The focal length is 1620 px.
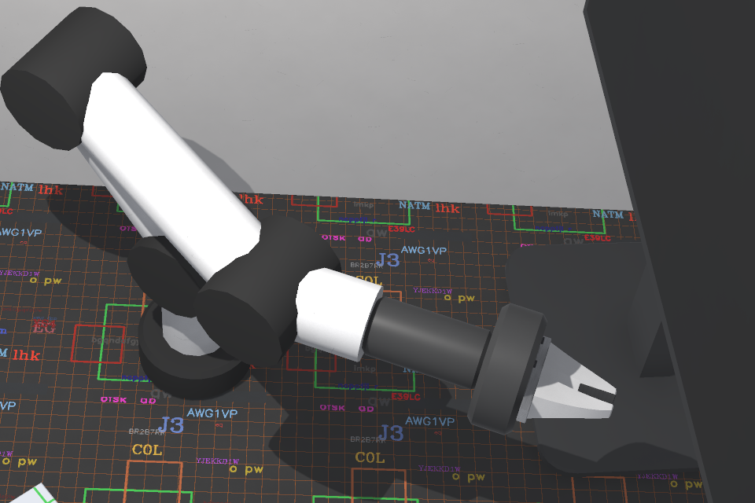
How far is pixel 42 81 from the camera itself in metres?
1.056

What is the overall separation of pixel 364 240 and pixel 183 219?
0.332 metres

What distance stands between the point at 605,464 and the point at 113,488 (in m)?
0.370

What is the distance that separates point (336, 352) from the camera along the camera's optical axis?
1037 mm

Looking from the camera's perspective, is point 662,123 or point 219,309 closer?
point 219,309

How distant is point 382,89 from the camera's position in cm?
149.8

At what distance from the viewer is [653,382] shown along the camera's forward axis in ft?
4.206

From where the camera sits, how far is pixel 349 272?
1.336m

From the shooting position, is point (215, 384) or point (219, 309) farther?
point (215, 384)

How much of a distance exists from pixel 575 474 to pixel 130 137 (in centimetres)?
43.0

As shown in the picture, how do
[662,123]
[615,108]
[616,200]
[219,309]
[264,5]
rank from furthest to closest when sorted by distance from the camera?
[616,200] → [264,5] → [615,108] → [662,123] → [219,309]

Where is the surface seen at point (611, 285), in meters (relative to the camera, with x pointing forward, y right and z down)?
(1.338, 0.193, 0.028)

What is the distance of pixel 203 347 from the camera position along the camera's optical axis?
122.4cm

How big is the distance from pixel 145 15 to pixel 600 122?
44.0cm

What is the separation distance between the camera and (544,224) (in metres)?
1.385

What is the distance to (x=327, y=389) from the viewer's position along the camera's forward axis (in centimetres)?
126.4

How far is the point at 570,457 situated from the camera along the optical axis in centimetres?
123.3

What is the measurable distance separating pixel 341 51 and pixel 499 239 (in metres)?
0.234

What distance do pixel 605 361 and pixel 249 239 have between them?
0.377 m

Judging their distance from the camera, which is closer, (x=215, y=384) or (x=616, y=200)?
(x=215, y=384)

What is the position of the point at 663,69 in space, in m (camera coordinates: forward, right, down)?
(1.167, 0.206, -0.131)

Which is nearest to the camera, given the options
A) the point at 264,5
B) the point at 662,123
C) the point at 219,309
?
the point at 219,309

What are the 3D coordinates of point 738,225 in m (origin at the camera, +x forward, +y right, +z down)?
(1.023, 0.228, -0.016)
